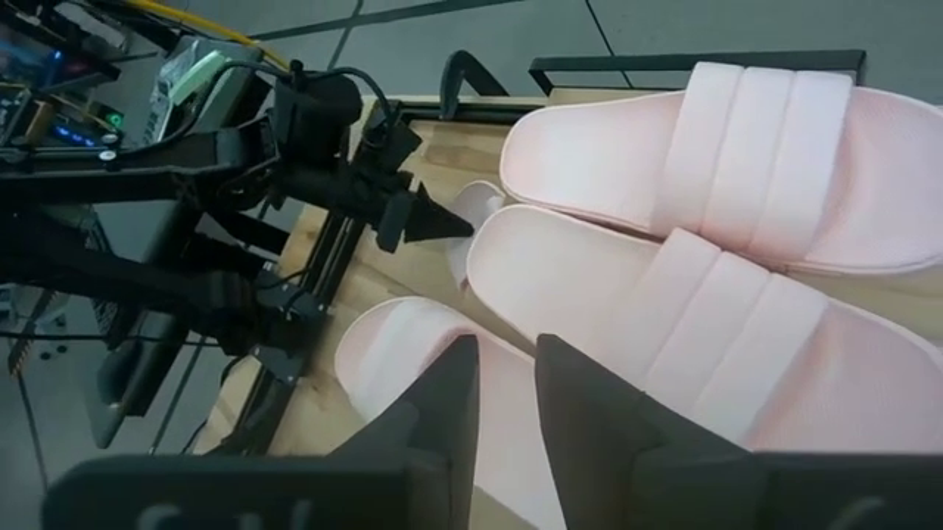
If this photo were rotated 90 degrees counterclockwise, would the pale pink slide at x=781, y=161 end up nearer the bottom or top?
Answer: top
If the arm reached for the image centre instead of the pale pink slide at x=781, y=161, which way would it be off from the pale pink slide at x=781, y=161, left or right?
Answer: left
